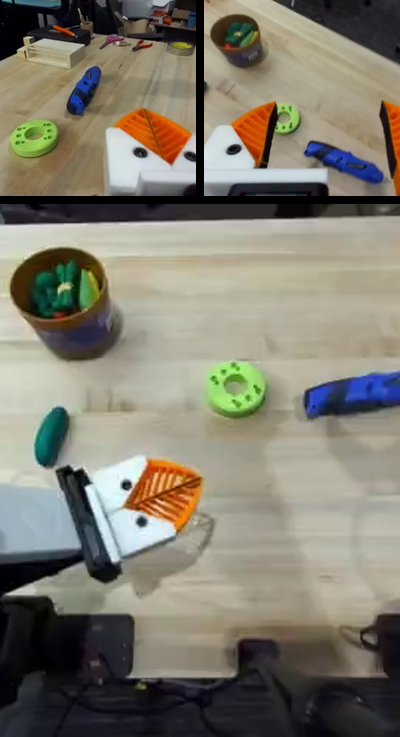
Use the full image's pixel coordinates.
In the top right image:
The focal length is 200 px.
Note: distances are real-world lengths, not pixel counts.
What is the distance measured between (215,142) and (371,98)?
530 mm

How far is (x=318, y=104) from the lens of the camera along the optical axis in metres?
0.593

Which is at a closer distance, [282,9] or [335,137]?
[335,137]

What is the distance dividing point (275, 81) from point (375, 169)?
380 millimetres

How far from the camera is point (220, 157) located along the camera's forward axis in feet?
0.420

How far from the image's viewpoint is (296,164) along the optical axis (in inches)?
20.61

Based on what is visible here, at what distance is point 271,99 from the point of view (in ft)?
1.985

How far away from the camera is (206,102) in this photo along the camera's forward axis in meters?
0.610

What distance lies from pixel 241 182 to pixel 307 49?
2.024 ft

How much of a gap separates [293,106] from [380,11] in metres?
1.935

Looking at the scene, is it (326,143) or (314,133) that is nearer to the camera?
(326,143)

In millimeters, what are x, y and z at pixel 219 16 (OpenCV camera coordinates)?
(-297, -297, 758)

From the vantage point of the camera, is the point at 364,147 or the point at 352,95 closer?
the point at 364,147

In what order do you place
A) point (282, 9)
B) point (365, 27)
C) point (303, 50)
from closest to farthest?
point (303, 50), point (282, 9), point (365, 27)

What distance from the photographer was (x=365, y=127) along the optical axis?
1.827 ft

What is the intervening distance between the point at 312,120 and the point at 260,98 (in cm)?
16.9

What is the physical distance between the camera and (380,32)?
189.5 centimetres

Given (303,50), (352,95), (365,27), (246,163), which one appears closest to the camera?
(246,163)

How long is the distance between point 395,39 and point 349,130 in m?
1.649

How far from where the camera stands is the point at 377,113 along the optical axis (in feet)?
1.881

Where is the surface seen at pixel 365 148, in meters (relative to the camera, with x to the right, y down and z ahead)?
(0.173, 0.140, 0.531)

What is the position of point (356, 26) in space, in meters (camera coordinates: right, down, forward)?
(0.549, -0.721, 1.943)

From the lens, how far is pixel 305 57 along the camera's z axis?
67.0 centimetres
